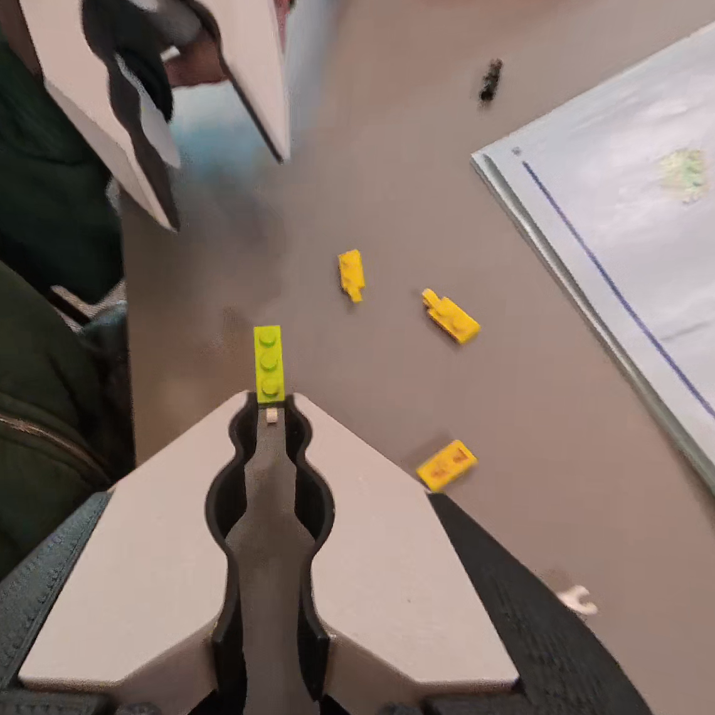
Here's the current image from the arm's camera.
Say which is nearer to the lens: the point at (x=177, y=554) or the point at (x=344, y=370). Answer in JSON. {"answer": "point at (x=177, y=554)"}
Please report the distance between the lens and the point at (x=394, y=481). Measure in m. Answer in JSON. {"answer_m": 0.098}
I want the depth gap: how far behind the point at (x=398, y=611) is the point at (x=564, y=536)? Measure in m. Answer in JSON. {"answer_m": 0.073}
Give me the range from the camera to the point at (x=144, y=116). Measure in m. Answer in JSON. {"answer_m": 0.195}
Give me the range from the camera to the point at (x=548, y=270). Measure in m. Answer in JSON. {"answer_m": 0.186}
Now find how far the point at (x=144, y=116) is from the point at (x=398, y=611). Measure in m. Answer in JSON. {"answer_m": 0.196}
